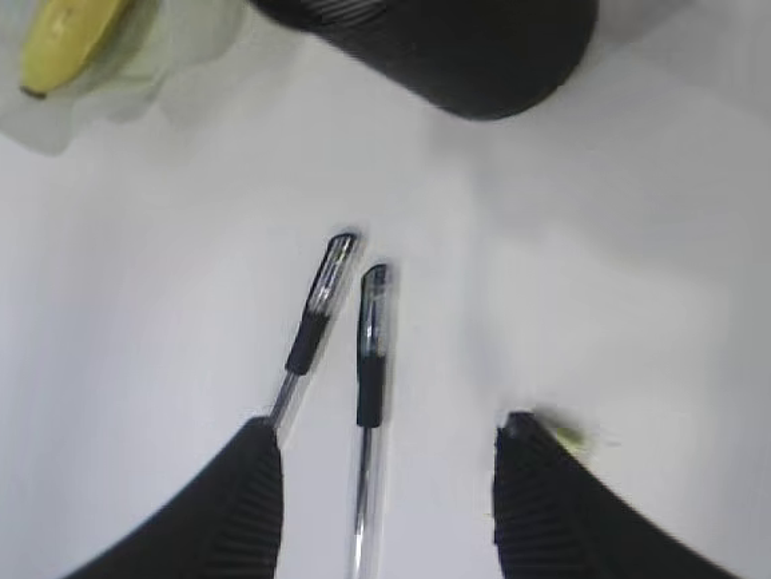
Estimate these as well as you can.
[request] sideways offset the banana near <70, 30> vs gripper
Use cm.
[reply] left by 15.2 cm
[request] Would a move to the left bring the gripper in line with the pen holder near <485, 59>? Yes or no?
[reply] no
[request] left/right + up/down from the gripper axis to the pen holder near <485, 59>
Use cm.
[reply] right by 3.3 cm, up by 5.6 cm
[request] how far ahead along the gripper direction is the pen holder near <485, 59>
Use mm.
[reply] 111 mm
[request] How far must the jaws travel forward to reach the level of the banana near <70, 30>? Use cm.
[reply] 26.2 cm
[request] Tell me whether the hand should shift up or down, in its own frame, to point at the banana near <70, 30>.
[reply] up
